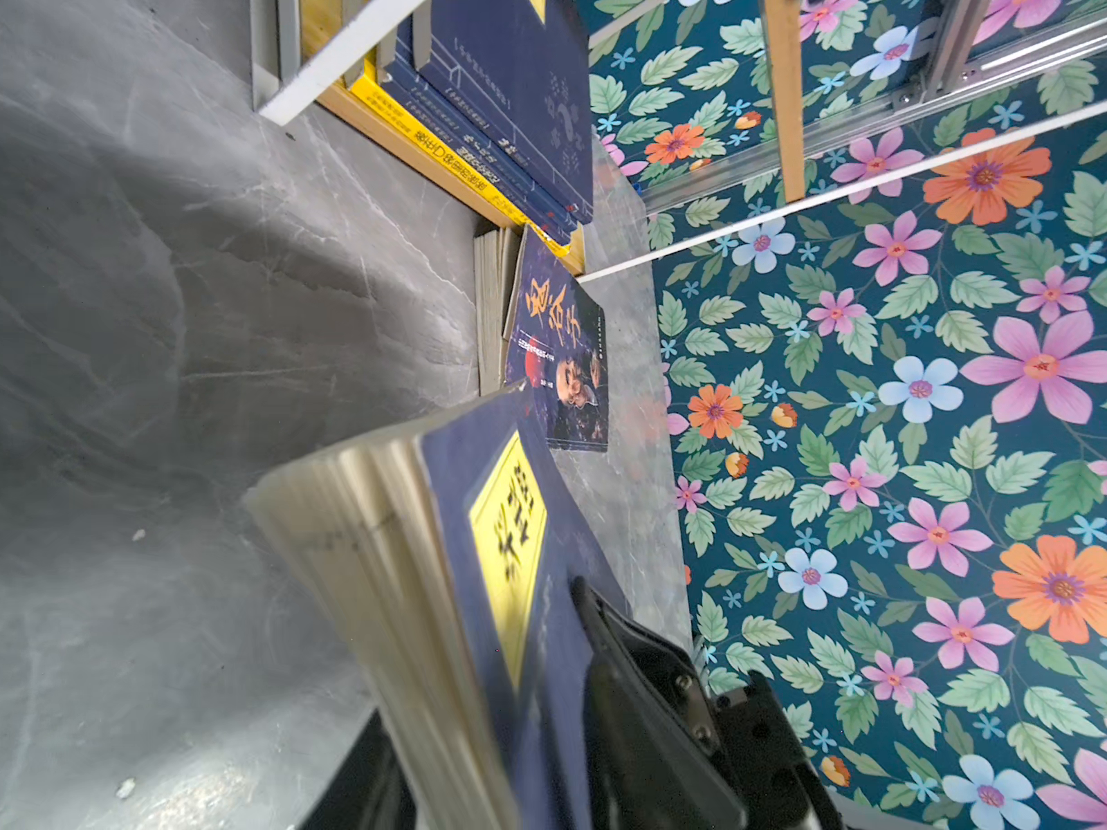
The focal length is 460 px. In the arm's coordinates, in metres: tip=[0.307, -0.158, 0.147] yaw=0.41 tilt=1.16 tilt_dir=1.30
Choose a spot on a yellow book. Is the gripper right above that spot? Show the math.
Yellow book: pixel (365, 90)
Spot straight below the gripper: (189, 646)
Error right in the image: about 0.004 m
Error up in the image: about 0.215 m
Image right, in the arm's axes = (cos(yaw), sin(yaw)) = (cos(0.41), sin(0.41)) = (0.917, 0.399)
Image up, in the arm's axes = (-sin(yaw), cos(yaw)) = (-0.399, 0.917)
Move = error right * image right + error up * image up = 0.004 * (0.917, 0.399) + 0.215 * (-0.399, 0.917) = (-0.082, 0.199) m
Goal = tip + move = (0.307, -0.158) + (-0.082, 0.199) = (0.225, 0.041) m
Distance to move = sqrt((-0.082)^2 + 0.199^2) = 0.215 m
Lined up (within 0.02 m)? 0.215 >= 0.02, so no
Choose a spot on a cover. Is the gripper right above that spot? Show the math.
Cover: pixel (555, 335)
Spot straight below the gripper: (189, 646)
Error right in the image: about 0.228 m
Error up in the image: about 0.207 m
Image right, in the arm's axes = (cos(yaw), sin(yaw)) = (cos(0.41), sin(0.41)) = (0.917, 0.399)
Image up, in the arm's axes = (-sin(yaw), cos(yaw)) = (-0.399, 0.917)
Move = error right * image right + error up * image up = 0.228 * (0.917, 0.399) + 0.207 * (-0.399, 0.917) = (0.126, 0.281) m
Goal = tip + move = (0.307, -0.158) + (0.126, 0.281) = (0.433, 0.123) m
Distance to move = sqrt(0.126^2 + 0.281^2) = 0.308 m
Lined up (within 0.02 m)? 0.308 >= 0.02, so no
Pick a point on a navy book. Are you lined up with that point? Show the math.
Navy book: pixel (499, 53)
Spot straight below the gripper: (189, 646)
Error right in the image: about 0.051 m
Error up in the image: about 0.259 m
Image right, in the arm's axes = (cos(yaw), sin(yaw)) = (cos(0.41), sin(0.41)) = (0.917, 0.399)
Image up, in the arm's axes = (-sin(yaw), cos(yaw)) = (-0.399, 0.917)
Move = error right * image right + error up * image up = 0.051 * (0.917, 0.399) + 0.259 * (-0.399, 0.917) = (-0.057, 0.258) m
Goal = tip + move = (0.307, -0.158) + (-0.057, 0.258) = (0.250, 0.100) m
Distance to move = sqrt((-0.057)^2 + 0.258^2) = 0.264 m
Lined up (within 0.02 m)? 0.264 >= 0.02, so no
